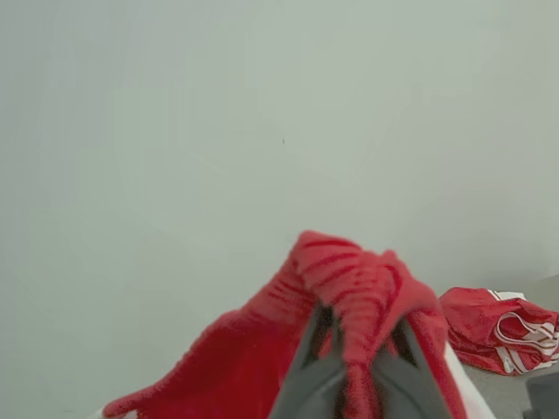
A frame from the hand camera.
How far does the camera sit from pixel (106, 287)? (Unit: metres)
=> 0.665 metres
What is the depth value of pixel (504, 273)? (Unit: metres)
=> 1.287 metres
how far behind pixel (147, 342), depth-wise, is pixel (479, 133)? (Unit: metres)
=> 0.302 metres
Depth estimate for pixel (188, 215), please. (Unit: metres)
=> 0.702 metres
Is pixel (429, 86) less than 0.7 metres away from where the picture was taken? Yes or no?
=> No
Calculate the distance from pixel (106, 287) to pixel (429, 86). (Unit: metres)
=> 0.687 metres
